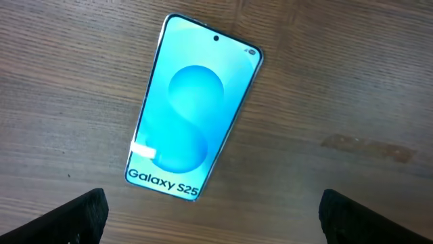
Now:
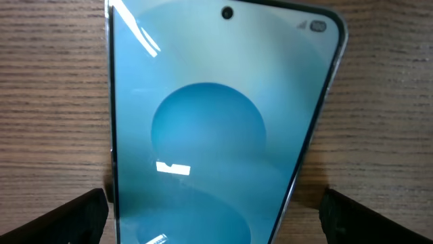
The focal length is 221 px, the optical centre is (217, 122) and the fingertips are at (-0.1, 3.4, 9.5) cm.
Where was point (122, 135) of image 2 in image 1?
[152, 84]
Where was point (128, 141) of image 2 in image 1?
[156, 87]
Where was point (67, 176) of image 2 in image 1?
[110, 102]
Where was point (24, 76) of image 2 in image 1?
[107, 43]
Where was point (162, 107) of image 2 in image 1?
[178, 73]
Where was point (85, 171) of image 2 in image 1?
[123, 101]
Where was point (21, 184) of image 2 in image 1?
[80, 103]
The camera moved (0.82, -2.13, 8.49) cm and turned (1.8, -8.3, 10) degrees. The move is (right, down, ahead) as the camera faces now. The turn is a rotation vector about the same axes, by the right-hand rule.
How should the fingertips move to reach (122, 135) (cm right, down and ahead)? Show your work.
Match in image 1: (152, 84)
Lens distortion: small
Corrected for the turn = (152, 84) rotated by (-1.8, 8.3, -10) degrees = (181, 101)
Shift in x = 181 - 122 = 59 px
Pixels from centre = 181 - 217 = -36 px
Depth = (focal length · move right - pixels from centre · move ahead) / shift = (221 · 0.82 - (-36) · 8.49) / 59 = (181.22 - (-305.64)) / 59 = 486.86 / 59 = 8.3 cm
Right of the camera = (x - centre x) · depth / focal length = (122 - 217) · 8.3 / 221 = -3.6 cm
Down from the camera = (y - centre y) · depth / focal length = (135 - 122) · 8.3 / 221 = 0.5 cm
From the fingertips = (right, down, depth) - fingertips = (-3.6, 0.5, 8.3) - (-0.1, 3.4, 9.5) = (-3.5, -2.9, -1.2) cm
Between the fingers? no
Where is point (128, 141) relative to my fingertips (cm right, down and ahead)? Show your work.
Match in image 1: (156, 87)
Lens distortion: small
Corrected for the turn = (156, 87) rotated by (-1.8, 8.3, -10) degrees = (185, 103)
Shift in x = 185 - 128 = 57 px
Pixels from centre = 185 - 217 = -32 px
Depth = (focal length · move right - pixels from centre · move ahead) / shift = (221 · 0.82 - (-32) · 8.49) / 57 = (181.22 - (-271.68)) / 57 = 452.9 / 57 = 7.9 cm
Right of the camera = (x - centre x) · depth / focal length = (128 - 217) · 7.9 / 221 = -3.2 cm
Down from the camera = (y - centre y) · depth / focal length = (141 - 122) · 7.9 / 221 = 0.7 cm
From the fingertips = (right, down, depth) - fingertips = (-3.2, 0.7, 7.9) - (-0.1, 3.4, 9.5) = (-3.1, -2.7, -1.6) cm
Between the fingers? no
